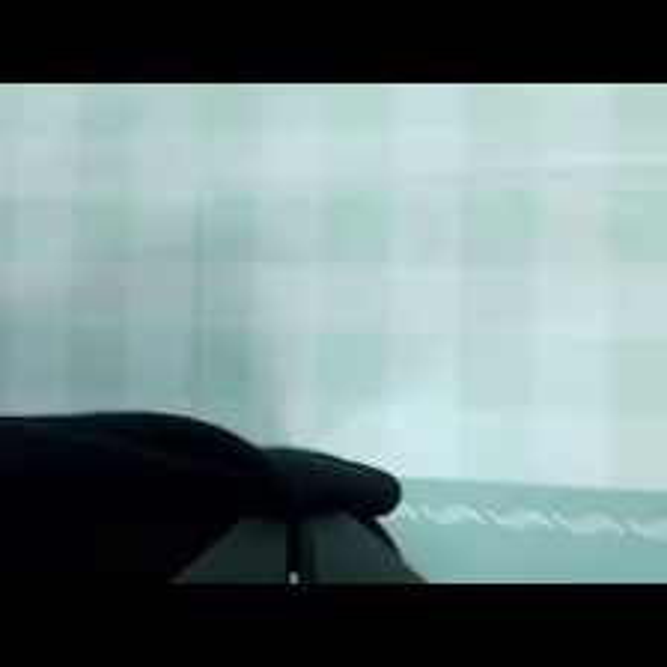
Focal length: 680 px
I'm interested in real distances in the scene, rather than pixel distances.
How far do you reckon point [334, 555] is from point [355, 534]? 1.3 centimeters.
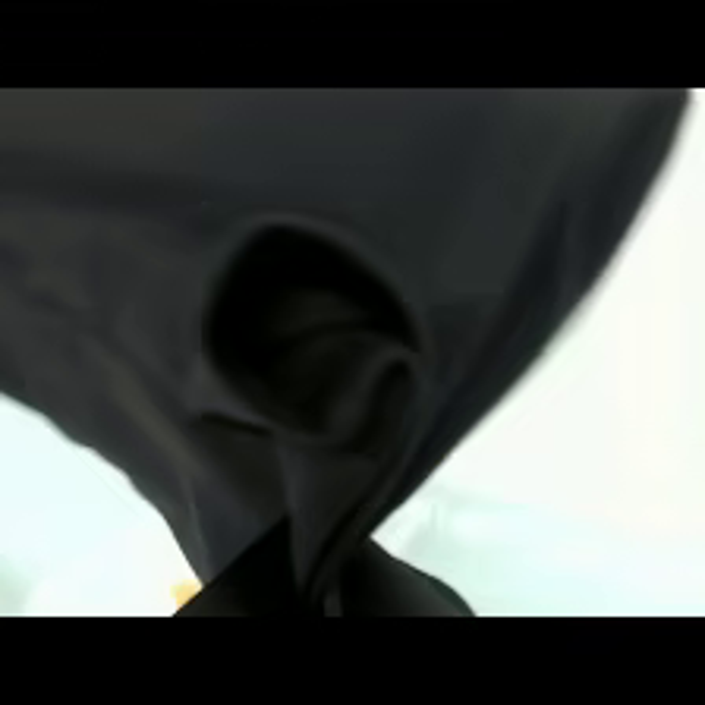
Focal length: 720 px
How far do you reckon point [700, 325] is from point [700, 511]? 6.7 centimeters.
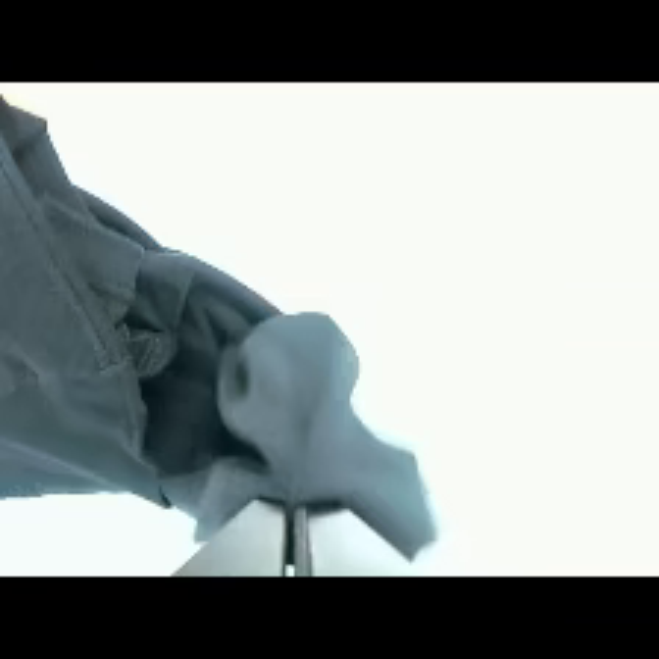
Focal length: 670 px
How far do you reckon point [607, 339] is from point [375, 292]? 16.2 centimeters.
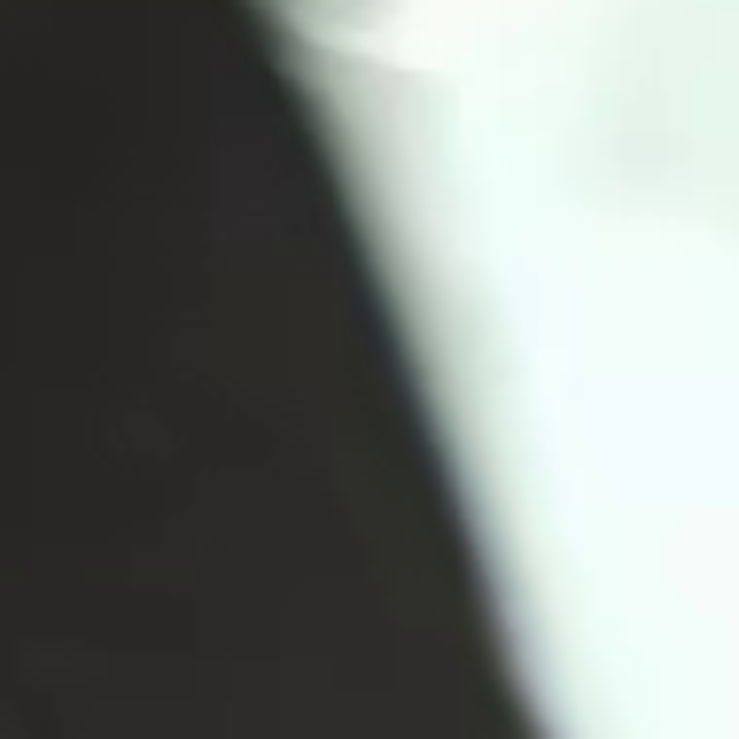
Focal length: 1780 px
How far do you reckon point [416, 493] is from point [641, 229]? 5.3 centimeters.
